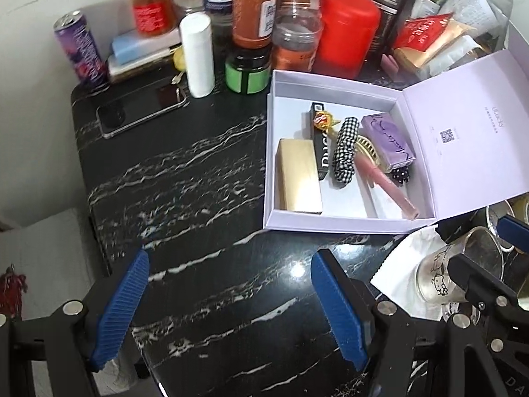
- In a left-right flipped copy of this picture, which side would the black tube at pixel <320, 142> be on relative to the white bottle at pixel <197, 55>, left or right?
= left
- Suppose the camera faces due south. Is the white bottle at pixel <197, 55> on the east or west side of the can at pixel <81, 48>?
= west
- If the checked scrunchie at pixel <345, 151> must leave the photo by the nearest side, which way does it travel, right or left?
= right
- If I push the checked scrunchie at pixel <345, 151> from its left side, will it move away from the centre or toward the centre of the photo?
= away from the centre
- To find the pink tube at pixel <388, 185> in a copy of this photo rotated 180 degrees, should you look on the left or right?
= left
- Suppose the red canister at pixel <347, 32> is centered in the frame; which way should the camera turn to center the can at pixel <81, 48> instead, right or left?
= left
